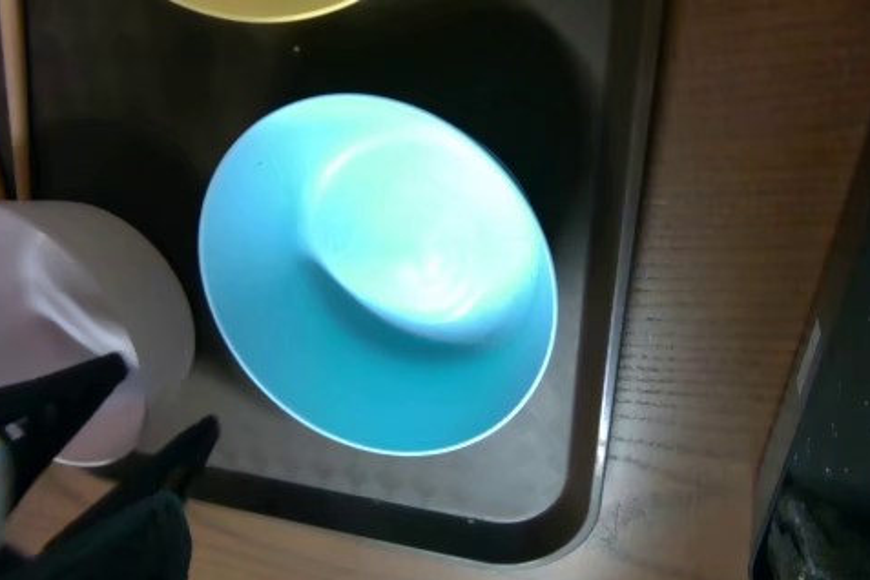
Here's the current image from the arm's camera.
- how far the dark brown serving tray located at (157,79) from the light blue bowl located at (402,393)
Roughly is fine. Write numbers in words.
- Fifteen centimetres.
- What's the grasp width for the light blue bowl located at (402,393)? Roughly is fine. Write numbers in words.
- Twelve centimetres.
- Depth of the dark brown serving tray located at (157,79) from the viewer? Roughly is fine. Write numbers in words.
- Twenty-two centimetres.
